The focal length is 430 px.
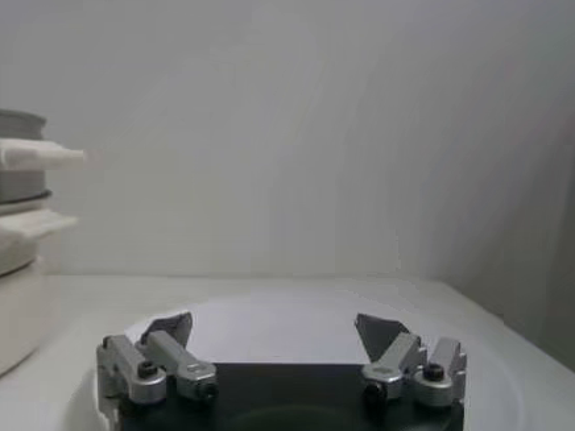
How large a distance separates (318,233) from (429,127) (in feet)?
0.73

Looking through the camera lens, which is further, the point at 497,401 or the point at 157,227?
the point at 157,227

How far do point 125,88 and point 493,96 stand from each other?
53.4cm

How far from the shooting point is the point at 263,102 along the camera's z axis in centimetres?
62.7

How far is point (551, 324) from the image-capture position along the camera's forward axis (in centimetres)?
70.5

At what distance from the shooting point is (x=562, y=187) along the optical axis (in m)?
0.67

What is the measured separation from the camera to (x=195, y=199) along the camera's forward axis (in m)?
0.64

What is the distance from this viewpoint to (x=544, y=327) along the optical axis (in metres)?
0.71

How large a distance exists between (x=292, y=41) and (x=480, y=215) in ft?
1.25

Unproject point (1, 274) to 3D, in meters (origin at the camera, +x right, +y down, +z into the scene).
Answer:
(-0.225, 0.047, 0.321)

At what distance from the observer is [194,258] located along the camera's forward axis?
657mm

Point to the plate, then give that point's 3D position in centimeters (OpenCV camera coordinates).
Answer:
(290, 319), at (0.2, 10.9, 45.4)

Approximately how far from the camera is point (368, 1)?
2.014 ft

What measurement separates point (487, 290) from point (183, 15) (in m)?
0.61

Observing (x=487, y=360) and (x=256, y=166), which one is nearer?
(x=487, y=360)

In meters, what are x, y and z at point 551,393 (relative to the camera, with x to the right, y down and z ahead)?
(0.215, 0.145, 0.365)

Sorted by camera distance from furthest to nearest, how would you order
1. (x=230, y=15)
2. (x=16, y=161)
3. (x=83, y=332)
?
1. (x=230, y=15)
2. (x=83, y=332)
3. (x=16, y=161)

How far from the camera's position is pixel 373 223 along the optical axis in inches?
26.16
